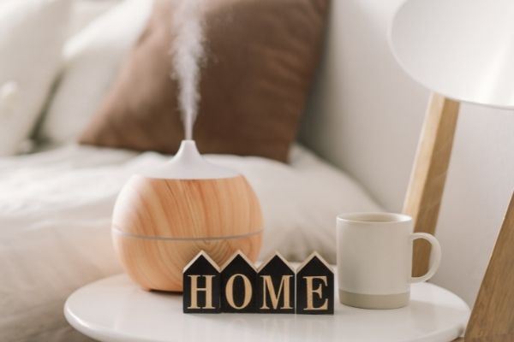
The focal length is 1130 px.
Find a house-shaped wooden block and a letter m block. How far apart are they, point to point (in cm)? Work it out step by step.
House-shaped wooden block: pixel (201, 285), depth ≈ 115.4 cm
Letter m block: pixel (276, 286), depth ≈ 115.1 cm
Gap across the image ≈ 7.6 cm
Depth gap = 115.4 − 115.1 = 0.3 cm
Distance = √(gap across the image² + depth gap²) = √(7.6² + 0.3²) = 7.6 cm
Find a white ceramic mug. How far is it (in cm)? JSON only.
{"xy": [379, 259], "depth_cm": 115.3}
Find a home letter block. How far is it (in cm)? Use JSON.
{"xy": [314, 286], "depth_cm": 115.1}
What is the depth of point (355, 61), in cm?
171.5
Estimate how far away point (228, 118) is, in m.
1.693
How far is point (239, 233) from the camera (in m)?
1.227
